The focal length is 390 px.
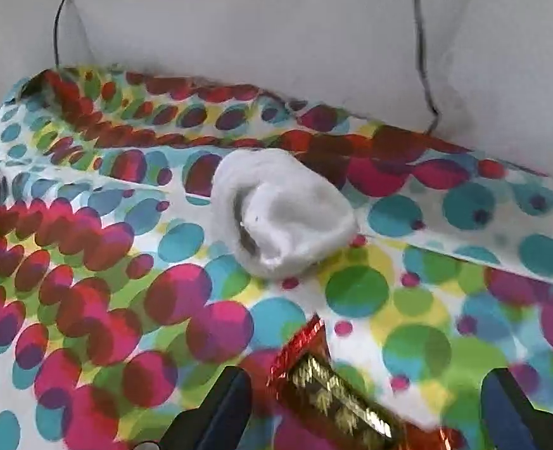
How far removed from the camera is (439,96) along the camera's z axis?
0.187 meters

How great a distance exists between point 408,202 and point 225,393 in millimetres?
112

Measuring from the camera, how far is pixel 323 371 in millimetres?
116

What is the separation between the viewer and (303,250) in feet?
0.451

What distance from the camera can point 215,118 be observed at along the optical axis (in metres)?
0.235

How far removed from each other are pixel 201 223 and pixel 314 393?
0.097 metres

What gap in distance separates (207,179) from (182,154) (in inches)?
1.12

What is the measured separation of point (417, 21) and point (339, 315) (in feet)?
0.470

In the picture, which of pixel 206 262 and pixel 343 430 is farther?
pixel 206 262

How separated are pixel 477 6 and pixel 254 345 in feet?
0.579

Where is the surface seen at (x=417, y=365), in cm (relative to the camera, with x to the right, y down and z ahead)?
(4.5, 4.5, 11.5)

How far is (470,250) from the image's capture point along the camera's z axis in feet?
0.461

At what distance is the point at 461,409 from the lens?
10.1cm

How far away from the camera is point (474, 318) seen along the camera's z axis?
4.78 inches

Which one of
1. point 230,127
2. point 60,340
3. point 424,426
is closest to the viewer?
point 424,426

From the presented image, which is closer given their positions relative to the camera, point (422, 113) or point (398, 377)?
point (398, 377)

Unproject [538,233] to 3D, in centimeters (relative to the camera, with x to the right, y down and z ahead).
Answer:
(11.1, 0.1, 14.0)

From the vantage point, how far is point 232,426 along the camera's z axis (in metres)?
0.093

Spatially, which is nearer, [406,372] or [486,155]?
[406,372]

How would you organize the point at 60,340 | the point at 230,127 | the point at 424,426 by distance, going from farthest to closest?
the point at 230,127 → the point at 60,340 → the point at 424,426

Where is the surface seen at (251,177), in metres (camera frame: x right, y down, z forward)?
(-0.009, -0.017, 0.141)

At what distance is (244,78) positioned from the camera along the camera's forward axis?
0.830ft
